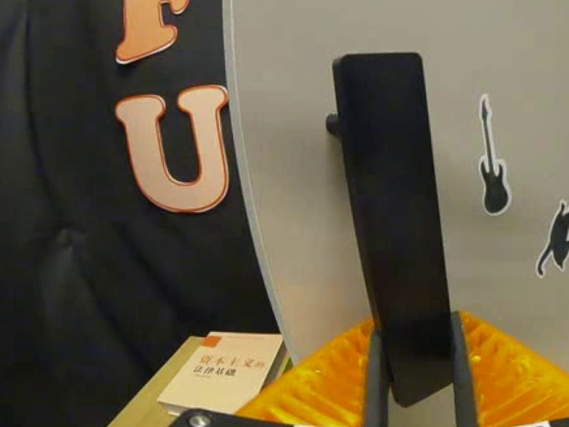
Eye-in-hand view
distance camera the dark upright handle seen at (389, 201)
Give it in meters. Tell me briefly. Estimated at 0.130 metres.
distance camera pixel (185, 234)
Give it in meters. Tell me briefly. Estimated at 0.908 metres.
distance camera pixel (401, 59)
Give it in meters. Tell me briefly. Estimated at 0.119 metres.
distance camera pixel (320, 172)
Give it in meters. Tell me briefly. Estimated at 0.148 metres.
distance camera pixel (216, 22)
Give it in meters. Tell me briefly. Estimated at 0.727 metres.
